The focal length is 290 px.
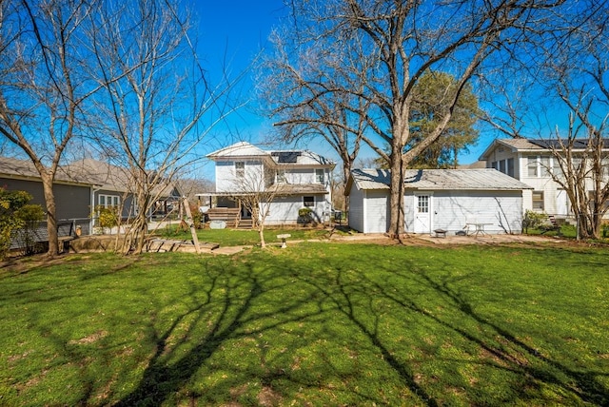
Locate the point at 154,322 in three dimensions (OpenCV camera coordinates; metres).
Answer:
(-2.10, 1.68, 4.05)

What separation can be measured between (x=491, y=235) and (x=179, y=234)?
16694 mm

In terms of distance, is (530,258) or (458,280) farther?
(530,258)

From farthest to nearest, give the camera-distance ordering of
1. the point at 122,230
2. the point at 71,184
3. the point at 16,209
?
the point at 122,230 > the point at 71,184 > the point at 16,209

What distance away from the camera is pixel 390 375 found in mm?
2980

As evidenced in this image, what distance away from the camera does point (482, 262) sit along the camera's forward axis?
8.16 metres

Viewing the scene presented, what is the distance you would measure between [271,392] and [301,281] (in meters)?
3.57

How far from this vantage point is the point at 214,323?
406 cm

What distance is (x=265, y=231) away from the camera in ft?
59.9

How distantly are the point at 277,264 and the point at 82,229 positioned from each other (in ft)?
43.3

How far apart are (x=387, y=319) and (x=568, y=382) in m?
1.99

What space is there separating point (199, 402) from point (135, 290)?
3.76m

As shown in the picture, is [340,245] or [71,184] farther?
[71,184]

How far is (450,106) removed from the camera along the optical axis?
11766 mm

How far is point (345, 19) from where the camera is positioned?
6.37m

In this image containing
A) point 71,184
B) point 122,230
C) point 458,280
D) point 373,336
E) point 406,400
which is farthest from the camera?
point 122,230

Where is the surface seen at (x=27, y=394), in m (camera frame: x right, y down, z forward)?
(-2.47, 1.70, 2.57)

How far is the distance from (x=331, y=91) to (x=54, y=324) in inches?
464

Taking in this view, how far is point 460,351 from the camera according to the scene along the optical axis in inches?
136

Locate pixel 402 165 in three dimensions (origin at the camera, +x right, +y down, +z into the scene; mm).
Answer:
(4392, -1692, 12977)

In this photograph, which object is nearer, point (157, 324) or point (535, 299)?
point (157, 324)

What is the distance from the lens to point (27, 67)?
745cm

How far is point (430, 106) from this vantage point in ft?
44.6
